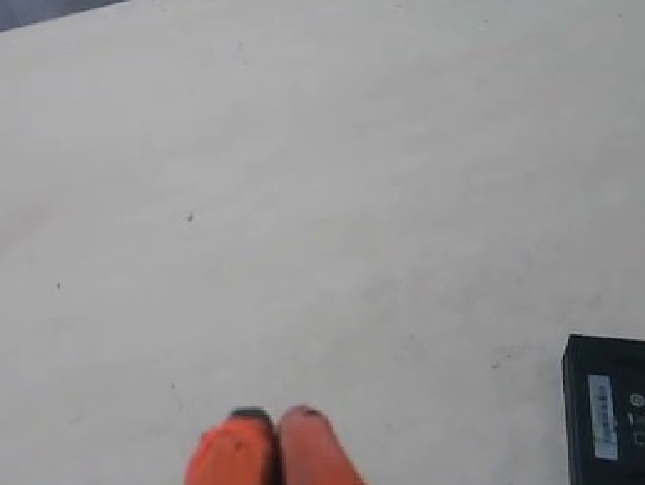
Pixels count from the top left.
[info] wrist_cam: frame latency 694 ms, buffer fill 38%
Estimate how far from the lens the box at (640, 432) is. About 14.2 inches.
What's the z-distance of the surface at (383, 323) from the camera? 16.9 inches.
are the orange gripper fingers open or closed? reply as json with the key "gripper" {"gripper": "closed"}
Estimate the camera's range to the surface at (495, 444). Roughly 15.2 inches from the viewpoint.
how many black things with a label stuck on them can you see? There's just one.
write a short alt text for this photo Orange gripper fingertips over a pale, lightly speckled surface, with a black labelled object at the right edge.
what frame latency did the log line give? 694 ms
